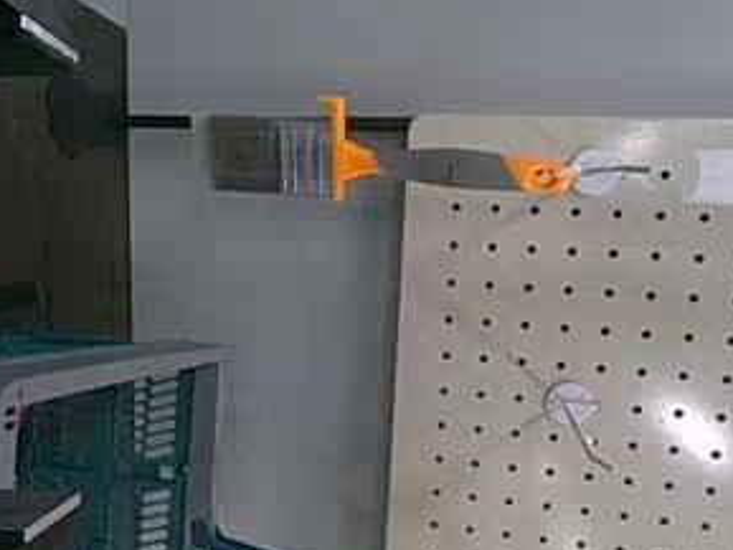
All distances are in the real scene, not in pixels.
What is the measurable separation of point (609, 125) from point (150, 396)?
37.4 centimetres

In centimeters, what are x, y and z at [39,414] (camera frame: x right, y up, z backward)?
(-23.5, -10.0, -38.3)

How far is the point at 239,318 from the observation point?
50.1 centimetres

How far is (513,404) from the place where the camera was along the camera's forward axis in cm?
43.1

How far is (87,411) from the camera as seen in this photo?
373mm

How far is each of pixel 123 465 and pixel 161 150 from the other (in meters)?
0.277

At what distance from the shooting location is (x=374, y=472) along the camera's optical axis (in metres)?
0.493

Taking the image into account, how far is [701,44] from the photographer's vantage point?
16.32 inches

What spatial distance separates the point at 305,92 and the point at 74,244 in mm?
229

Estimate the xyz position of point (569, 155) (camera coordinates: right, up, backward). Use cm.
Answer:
(14.7, 8.6, -40.5)

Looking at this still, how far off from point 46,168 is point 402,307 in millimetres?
292

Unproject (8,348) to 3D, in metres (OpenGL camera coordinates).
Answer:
(-0.206, -0.043, -0.308)

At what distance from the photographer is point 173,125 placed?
48.1 cm

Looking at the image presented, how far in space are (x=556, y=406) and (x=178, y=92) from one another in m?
0.415

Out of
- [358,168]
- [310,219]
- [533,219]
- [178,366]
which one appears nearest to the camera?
[178,366]

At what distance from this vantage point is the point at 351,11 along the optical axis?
45.4 cm

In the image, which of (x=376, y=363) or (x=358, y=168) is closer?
(x=358, y=168)

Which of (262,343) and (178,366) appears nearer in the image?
(178,366)

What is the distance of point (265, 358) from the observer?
1.644ft

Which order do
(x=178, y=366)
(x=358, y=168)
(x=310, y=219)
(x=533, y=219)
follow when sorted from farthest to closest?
(x=310, y=219), (x=533, y=219), (x=358, y=168), (x=178, y=366)

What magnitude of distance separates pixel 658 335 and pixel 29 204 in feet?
1.546

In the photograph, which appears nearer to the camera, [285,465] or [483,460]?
[483,460]

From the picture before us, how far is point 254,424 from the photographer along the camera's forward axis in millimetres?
511
